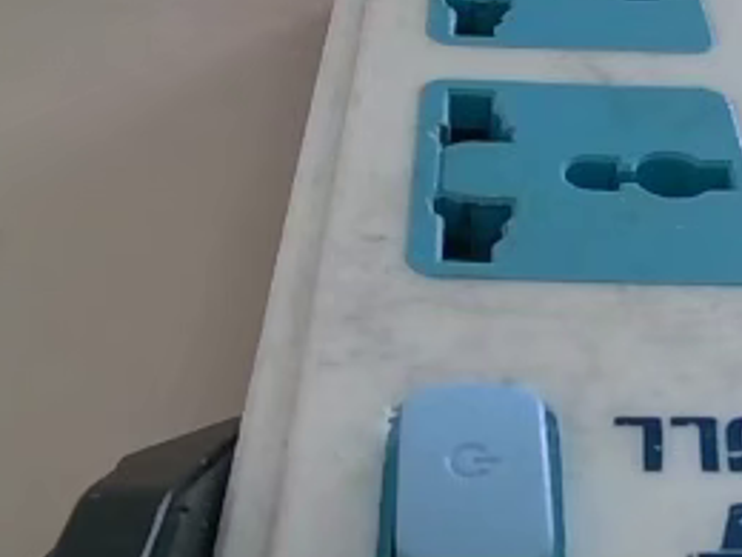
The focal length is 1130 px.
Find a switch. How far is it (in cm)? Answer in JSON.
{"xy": [475, 449], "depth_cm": 8.0}
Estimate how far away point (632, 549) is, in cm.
7.7
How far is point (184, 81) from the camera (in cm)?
17.6
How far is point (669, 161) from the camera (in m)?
0.114
